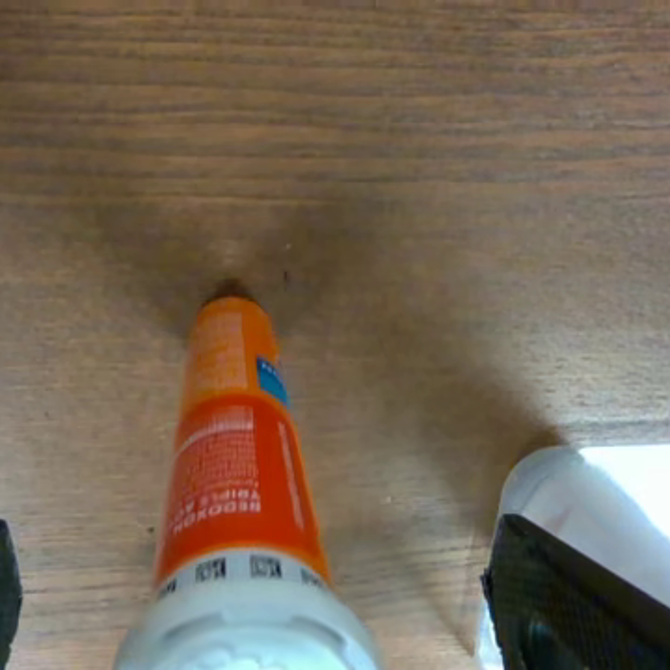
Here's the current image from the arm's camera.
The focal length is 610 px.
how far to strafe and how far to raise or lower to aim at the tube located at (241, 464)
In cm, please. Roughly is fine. 0 left / 1 up
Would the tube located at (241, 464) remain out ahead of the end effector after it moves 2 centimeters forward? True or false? false
